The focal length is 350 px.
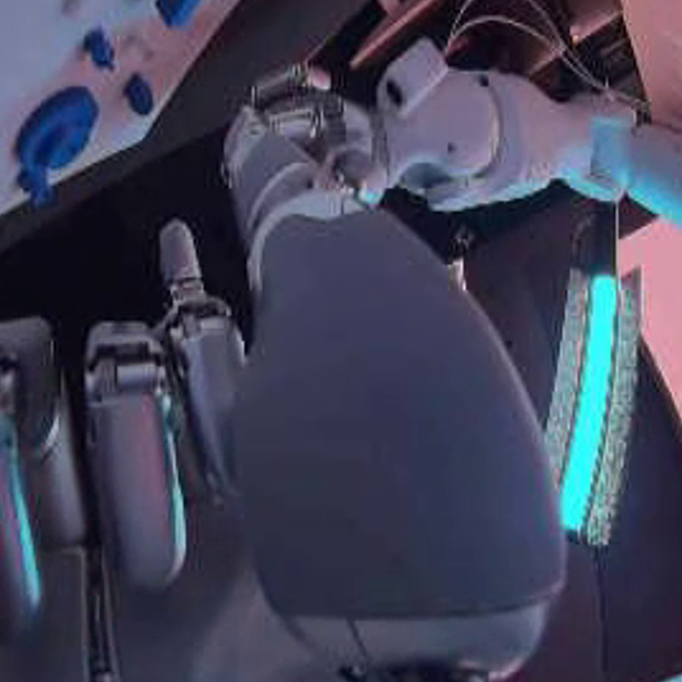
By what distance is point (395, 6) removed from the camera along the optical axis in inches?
49.28

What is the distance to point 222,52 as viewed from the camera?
0.288m

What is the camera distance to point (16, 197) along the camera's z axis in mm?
173

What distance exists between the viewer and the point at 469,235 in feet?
9.941

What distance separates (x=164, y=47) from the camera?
194mm

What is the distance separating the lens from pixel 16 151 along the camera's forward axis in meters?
0.136

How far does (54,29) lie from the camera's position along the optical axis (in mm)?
94

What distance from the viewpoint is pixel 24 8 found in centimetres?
6.9

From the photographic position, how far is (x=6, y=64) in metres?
0.082

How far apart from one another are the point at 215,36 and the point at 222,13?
3.4 cm

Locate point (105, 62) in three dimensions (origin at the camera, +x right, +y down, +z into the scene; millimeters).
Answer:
(-125, -122, 131)

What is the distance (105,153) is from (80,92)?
5.30 inches

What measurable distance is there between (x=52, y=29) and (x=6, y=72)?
0.028m

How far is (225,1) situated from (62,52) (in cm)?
13.9

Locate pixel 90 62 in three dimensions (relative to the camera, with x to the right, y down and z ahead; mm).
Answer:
(-145, -132, 138)

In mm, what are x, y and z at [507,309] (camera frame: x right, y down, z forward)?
(1280, -167, 2501)
